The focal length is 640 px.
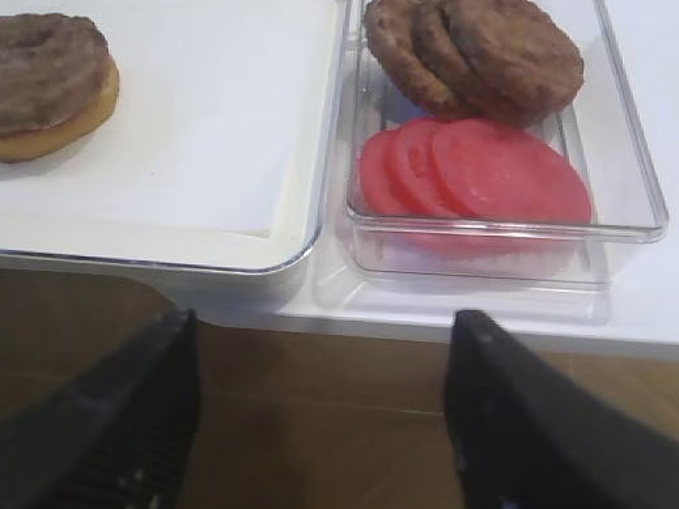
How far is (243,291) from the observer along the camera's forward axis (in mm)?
296

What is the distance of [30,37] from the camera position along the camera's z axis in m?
0.35

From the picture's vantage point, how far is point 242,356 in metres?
1.32

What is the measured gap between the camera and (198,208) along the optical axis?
328 mm

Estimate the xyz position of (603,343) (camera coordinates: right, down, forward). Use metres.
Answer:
(0.119, 0.040, 0.295)

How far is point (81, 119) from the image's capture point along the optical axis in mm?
338

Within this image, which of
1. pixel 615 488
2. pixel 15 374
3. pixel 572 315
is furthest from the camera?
pixel 15 374

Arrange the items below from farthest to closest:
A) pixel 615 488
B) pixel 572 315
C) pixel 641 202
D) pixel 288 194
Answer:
pixel 288 194, pixel 572 315, pixel 641 202, pixel 615 488

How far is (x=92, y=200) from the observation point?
33.1 cm

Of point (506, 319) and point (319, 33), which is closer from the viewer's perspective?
point (506, 319)

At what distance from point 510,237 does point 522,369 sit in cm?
18.2

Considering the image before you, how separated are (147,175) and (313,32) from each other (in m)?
0.15

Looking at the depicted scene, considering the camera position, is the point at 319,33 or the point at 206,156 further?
the point at 319,33

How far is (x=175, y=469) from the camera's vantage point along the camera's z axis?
109 millimetres

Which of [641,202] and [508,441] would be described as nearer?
[508,441]

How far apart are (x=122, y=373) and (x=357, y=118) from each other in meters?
0.29

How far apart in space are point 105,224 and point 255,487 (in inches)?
38.20

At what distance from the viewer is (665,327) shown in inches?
11.70

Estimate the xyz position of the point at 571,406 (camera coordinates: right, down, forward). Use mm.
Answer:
(30, 19, 84)

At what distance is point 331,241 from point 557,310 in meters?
0.11

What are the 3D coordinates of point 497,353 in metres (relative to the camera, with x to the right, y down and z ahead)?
(0.024, 0.015, 0.098)

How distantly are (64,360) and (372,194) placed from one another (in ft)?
3.89

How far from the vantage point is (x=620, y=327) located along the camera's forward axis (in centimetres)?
29.7
